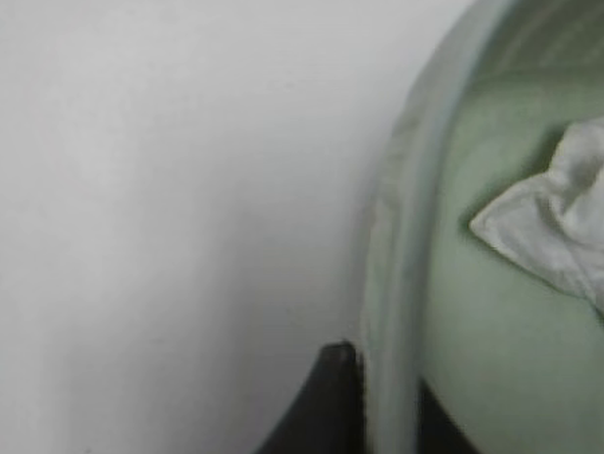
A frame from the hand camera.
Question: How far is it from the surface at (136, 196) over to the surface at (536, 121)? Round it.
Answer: They're about 12 centimetres apart.

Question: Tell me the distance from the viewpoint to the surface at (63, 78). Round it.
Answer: Roughly 21 centimetres.

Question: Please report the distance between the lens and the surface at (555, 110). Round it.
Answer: It's about 19 centimetres away.

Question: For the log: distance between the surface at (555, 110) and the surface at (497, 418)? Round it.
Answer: ~9 centimetres

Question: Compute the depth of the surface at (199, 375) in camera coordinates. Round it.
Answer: The camera is 21 centimetres from the surface at (199, 375).

